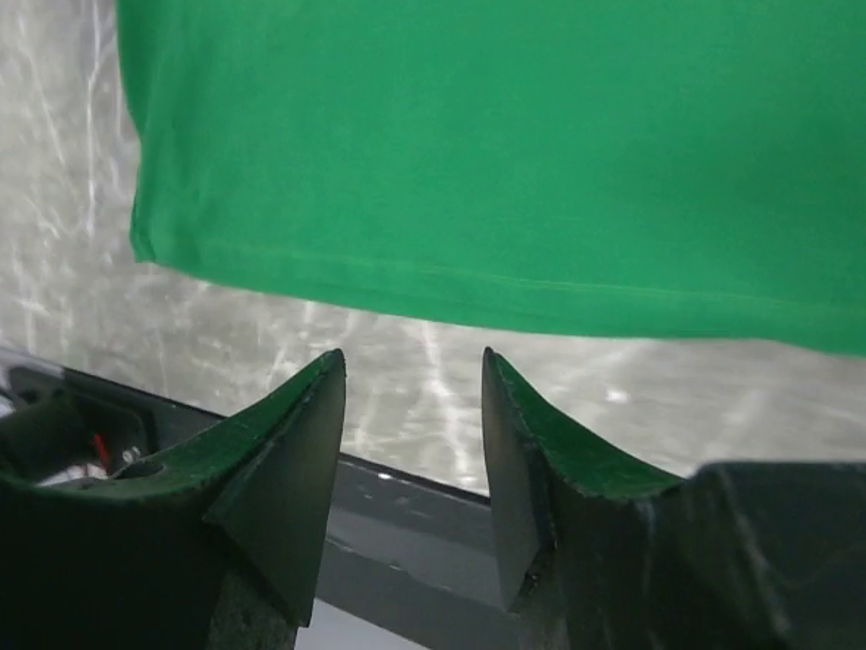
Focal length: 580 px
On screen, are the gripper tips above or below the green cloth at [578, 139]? Below.
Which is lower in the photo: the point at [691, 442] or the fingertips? The point at [691, 442].
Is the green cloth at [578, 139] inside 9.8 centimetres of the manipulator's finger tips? No.
